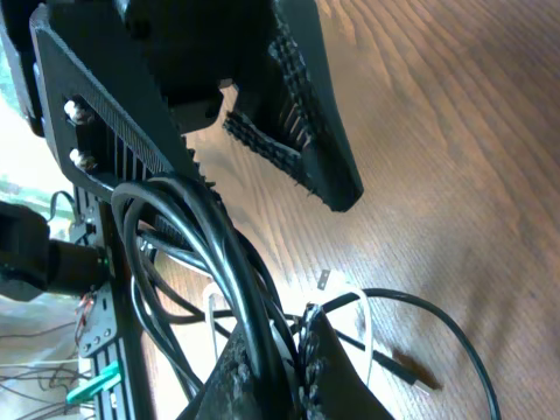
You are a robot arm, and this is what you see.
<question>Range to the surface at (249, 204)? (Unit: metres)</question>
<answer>Around 0.412m.</answer>
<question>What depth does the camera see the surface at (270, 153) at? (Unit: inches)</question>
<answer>Around 6.3in.</answer>
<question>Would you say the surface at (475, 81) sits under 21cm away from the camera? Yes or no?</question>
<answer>No.</answer>
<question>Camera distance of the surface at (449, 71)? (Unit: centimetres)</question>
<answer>Around 33.5cm.</answer>
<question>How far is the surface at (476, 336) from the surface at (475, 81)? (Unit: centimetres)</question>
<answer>Around 20.8cm.</answer>
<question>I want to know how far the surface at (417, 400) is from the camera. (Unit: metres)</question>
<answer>Around 0.272m.</answer>
